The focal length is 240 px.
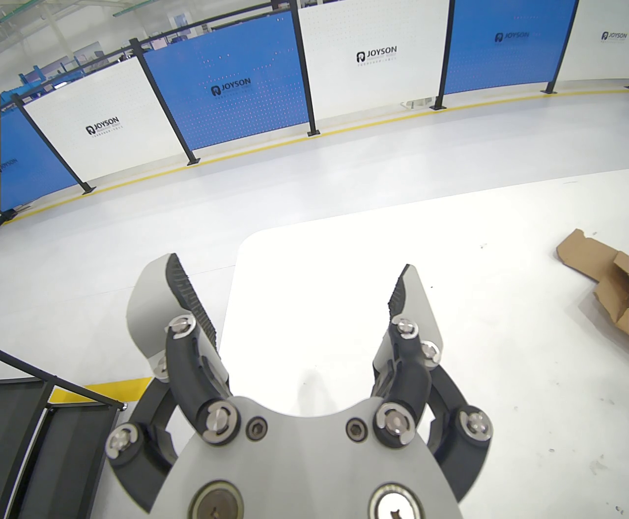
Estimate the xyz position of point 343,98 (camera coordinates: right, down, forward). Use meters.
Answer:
(0.402, -1.802, 2.474)

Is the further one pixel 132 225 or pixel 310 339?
pixel 132 225

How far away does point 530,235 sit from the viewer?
1.103 ft

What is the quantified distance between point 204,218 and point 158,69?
1542mm

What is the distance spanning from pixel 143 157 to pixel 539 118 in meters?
4.219

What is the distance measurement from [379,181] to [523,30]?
2418mm

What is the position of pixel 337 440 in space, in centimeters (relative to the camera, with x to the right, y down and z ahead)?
(0.8, 4.4, 5.8)

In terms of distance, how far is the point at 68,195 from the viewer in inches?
103.56

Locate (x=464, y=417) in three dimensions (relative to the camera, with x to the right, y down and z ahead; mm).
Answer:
(50, 48, 72)

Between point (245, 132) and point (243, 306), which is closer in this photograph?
point (243, 306)

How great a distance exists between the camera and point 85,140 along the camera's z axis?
226.8 cm

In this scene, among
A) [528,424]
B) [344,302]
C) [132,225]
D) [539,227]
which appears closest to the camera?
[528,424]

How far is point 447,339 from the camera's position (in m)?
0.261

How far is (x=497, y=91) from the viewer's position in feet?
8.294

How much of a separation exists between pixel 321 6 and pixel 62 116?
8.785 feet

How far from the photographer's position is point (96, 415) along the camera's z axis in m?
0.828

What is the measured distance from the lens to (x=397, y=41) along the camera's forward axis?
217.6cm

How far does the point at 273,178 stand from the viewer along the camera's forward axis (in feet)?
7.153

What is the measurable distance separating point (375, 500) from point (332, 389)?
21.6 centimetres

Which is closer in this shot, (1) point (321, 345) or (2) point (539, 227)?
(1) point (321, 345)

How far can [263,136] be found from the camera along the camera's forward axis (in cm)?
266.3

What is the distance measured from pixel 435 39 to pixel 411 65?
0.311 metres

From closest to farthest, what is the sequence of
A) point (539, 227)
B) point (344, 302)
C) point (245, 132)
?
point (344, 302) → point (539, 227) → point (245, 132)
